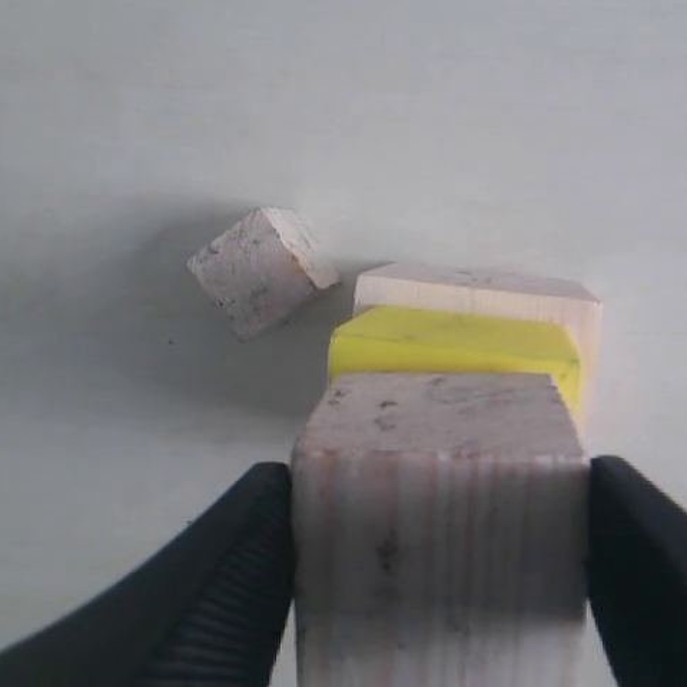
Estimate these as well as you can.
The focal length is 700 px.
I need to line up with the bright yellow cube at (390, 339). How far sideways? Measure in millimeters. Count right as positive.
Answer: -11
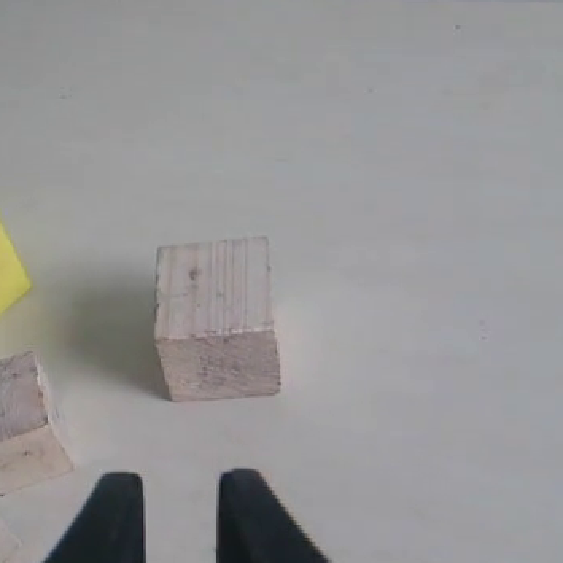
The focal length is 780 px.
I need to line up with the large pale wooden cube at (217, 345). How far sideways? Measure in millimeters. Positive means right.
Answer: 19
